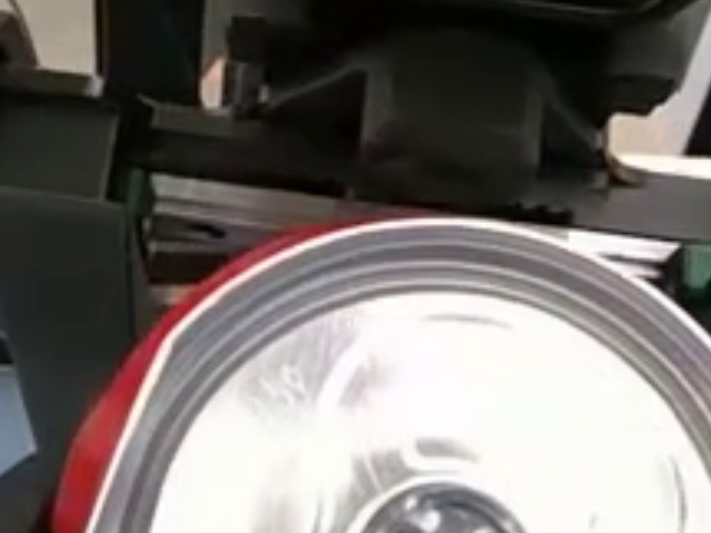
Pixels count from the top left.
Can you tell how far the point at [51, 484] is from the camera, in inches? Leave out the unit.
3.8
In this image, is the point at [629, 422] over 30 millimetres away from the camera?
yes
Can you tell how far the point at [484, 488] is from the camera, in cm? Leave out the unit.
8.1
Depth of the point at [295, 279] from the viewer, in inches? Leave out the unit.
3.3
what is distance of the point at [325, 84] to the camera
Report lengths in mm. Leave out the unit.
145
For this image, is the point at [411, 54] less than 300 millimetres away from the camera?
yes
